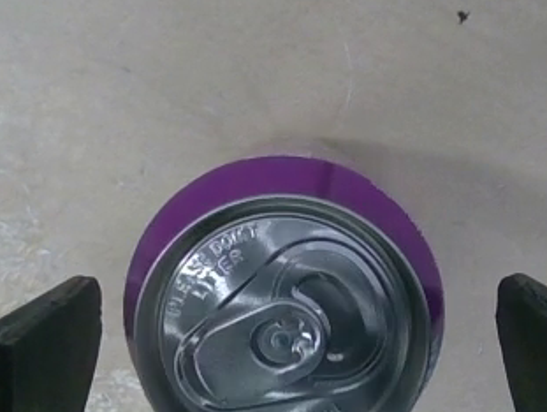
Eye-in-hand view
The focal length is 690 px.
- Measure the upright purple beverage can at x=285, y=333 to pixel x=475, y=261, straight line. I need it in centimeters. Format: JSON
- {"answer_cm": 13.0}
- How much distance separates the camera from the upright purple beverage can at x=285, y=333 (centimeters)? Format: JSON
- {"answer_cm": 12.5}
- How far into the scene is pixel x=356, y=289, counting from the camera (centimeters)? Format: JSON
- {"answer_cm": 12.4}
- Estimate the true distance between pixel x=408, y=23 and pixel x=229, y=254. I need it in centimeters. Format: JSON
- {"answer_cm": 13.3}
- Farther one, pixel x=229, y=254 or pixel x=345, y=150? Format: JSON
- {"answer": "pixel x=345, y=150"}
- How far back from the lens is pixel x=32, y=330 (centimeters)? Format: JSON
- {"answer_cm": 11.3}
- Guess how far pixel x=408, y=23 is from the lens. I need it in centimeters. Format: JSON
- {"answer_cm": 22.6}
- What's the camera's distance to pixel x=475, y=261 (centimeters)? Format: JSON
- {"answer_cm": 23.6}
